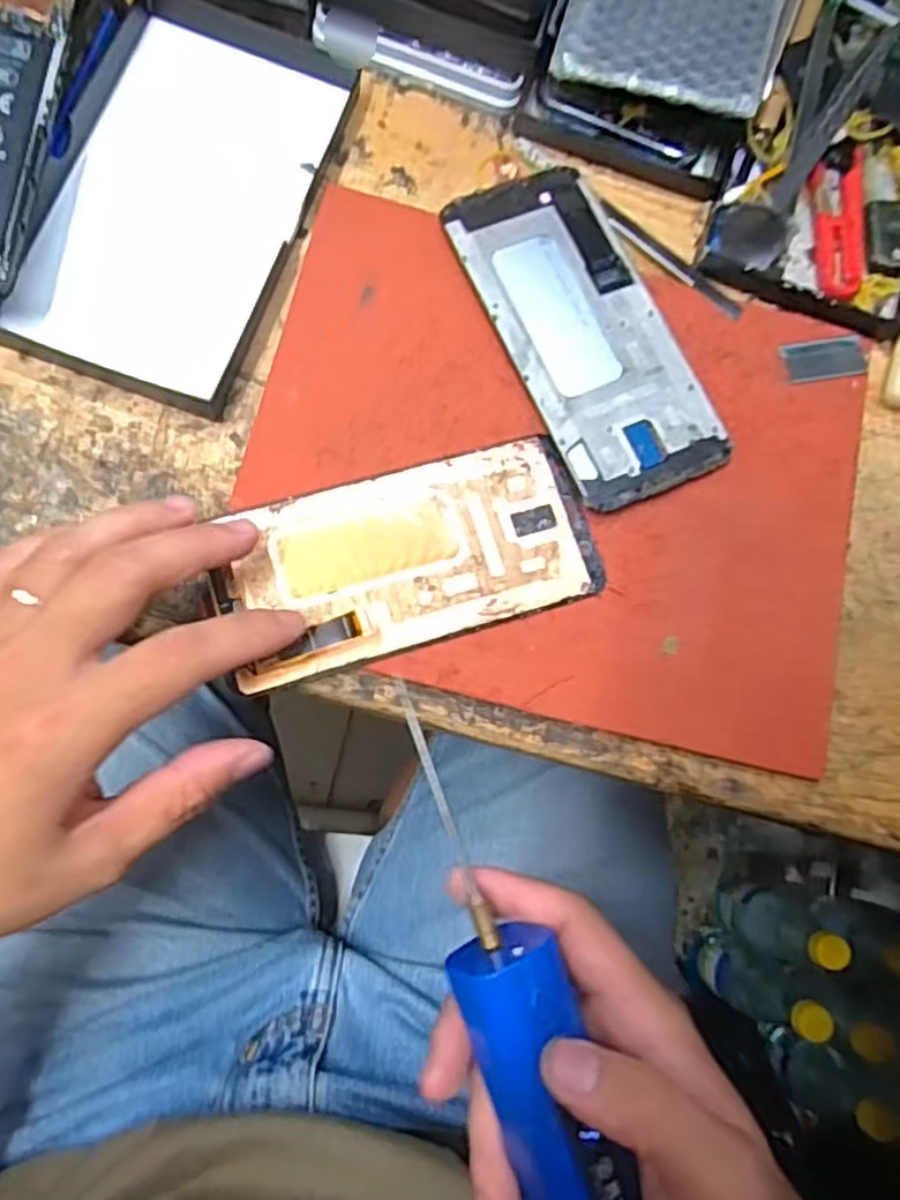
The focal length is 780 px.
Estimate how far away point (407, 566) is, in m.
0.295
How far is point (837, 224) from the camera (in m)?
0.355
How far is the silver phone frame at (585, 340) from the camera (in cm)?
32.9
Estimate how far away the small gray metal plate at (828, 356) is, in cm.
34.9
